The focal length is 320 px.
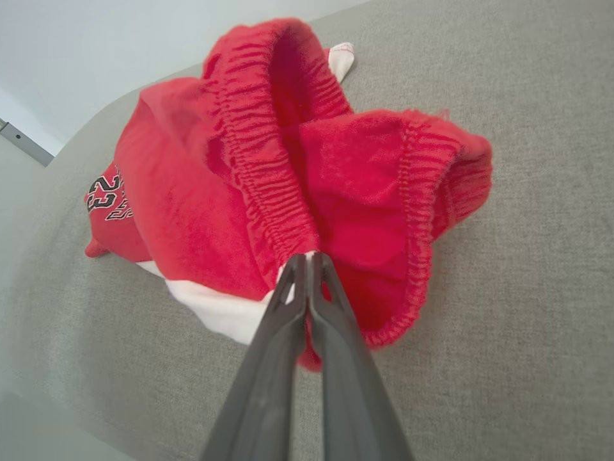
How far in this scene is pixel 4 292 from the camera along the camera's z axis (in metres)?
0.33

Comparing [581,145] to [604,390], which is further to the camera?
[581,145]

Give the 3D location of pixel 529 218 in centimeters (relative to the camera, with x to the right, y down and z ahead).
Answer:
(10.1, -0.6, 13.5)

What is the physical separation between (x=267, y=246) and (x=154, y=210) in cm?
7.0

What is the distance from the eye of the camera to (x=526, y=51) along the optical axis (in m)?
0.19

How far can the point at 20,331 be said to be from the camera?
27.7cm

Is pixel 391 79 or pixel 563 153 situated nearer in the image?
pixel 563 153

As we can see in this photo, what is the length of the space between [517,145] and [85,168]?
0.46 metres

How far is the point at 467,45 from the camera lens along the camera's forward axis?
8.55 inches

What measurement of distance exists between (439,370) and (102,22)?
0.89 metres

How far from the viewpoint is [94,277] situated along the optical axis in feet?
0.87

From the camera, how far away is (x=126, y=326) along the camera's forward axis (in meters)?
0.22

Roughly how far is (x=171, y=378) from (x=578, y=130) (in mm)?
257

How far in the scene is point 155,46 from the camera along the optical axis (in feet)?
2.25

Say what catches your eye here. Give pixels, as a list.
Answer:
- garment (268, 161)

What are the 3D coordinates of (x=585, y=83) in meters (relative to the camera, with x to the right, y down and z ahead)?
(0.149, -0.079, 0.160)

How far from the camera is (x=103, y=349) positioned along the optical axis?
21.7cm

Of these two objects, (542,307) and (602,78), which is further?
(602,78)
